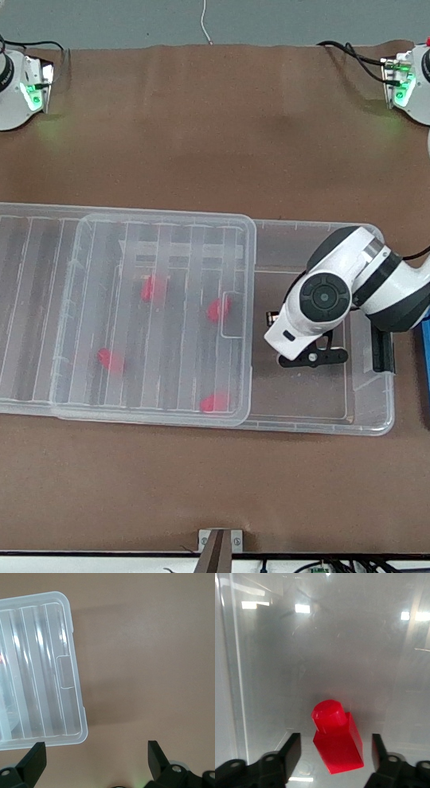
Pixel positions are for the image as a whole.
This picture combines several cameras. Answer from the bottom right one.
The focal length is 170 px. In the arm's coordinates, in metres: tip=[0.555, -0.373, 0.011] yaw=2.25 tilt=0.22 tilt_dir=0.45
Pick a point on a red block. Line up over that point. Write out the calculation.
Red block: at (336, 745)
Going straight down, the gripper lands at: (335, 748)
Gap right in the picture ≈ 0.004 m
Gap up in the picture ≈ 0.021 m
Picture right, in the arm's axes = (cos(yaw), sin(yaw)) = (cos(2.25), sin(2.25)) = (-0.628, 0.778)
Picture up, in the arm's axes = (-sin(yaw), cos(yaw)) = (-0.778, -0.628)
Move = gap right * picture right + gap up * picture up = 0.004 * (-0.628, 0.778) + 0.021 * (-0.778, -0.628) = (-0.019, -0.010) m
Goal = tip + move = (0.555, -0.373) + (-0.019, -0.010) = (0.536, -0.383) m
Distance to move = sqrt((-0.019)^2 + (-0.010)^2) = 0.021 m
Lined up before the move (within 0.02 m)? 0.021 >= 0.02, so no
